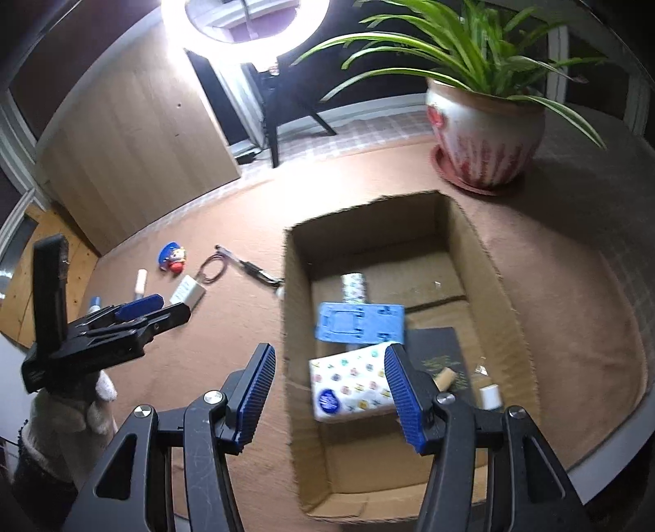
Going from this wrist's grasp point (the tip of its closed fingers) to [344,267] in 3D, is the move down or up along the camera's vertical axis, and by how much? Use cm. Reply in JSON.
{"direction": "up", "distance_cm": 5.4}

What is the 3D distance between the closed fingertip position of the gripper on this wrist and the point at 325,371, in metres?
0.07

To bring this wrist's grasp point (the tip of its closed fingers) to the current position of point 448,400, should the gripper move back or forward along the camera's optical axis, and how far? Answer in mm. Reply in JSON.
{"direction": "back", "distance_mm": 56}

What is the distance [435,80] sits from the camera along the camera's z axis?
0.20 m

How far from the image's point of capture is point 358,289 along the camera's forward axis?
24.0 cm

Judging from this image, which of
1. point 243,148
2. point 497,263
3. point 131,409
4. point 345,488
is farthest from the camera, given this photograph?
point 243,148

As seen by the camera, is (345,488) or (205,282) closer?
(345,488)

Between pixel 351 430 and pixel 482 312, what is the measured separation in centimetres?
15.3

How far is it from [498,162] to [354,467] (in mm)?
350

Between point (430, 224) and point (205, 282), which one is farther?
point (205, 282)

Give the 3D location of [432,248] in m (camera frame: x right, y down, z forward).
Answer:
(0.113, -0.038, 0.256)

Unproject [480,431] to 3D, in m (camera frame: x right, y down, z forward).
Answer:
(0.050, 0.048, 0.061)

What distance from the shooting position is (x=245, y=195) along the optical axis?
420 millimetres

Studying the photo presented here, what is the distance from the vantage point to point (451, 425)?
6.1cm

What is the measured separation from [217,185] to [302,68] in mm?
329

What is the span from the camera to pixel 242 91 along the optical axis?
1.293 feet

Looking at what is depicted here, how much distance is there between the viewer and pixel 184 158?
1.360 ft

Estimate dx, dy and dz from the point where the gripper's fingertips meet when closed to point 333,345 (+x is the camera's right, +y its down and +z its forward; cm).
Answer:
(0.4, 2.2, 10.6)

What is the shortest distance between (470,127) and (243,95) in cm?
45.2

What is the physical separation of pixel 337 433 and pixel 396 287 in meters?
0.15

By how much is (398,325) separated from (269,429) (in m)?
0.16

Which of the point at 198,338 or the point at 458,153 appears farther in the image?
the point at 198,338

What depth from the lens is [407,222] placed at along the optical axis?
0.822 feet

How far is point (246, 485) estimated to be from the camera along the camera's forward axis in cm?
18.3

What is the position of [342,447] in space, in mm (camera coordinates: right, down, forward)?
(12, 141, 184)

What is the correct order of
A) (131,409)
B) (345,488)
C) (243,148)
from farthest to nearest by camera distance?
(243,148), (131,409), (345,488)

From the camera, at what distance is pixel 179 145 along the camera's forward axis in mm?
391
